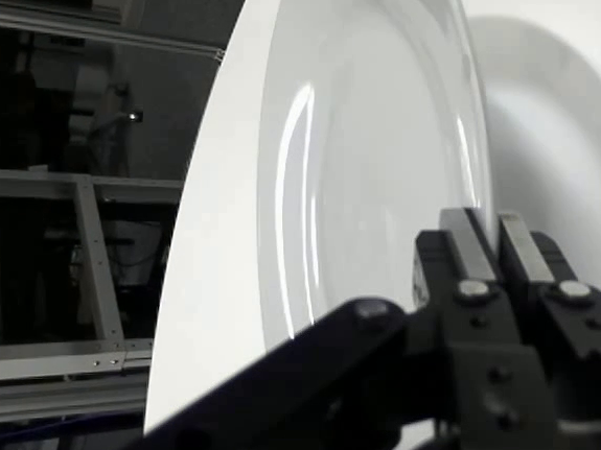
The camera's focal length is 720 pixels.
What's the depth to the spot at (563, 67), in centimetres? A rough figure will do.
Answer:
25 centimetres.
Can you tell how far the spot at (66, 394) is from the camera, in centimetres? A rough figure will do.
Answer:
127 centimetres.
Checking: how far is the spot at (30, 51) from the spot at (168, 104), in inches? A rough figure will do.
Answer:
47 inches.
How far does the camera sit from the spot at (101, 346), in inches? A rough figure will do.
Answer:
81 inches.
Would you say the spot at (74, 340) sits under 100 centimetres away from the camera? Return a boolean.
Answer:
False
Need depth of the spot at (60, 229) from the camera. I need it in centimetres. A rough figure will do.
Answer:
254 centimetres.
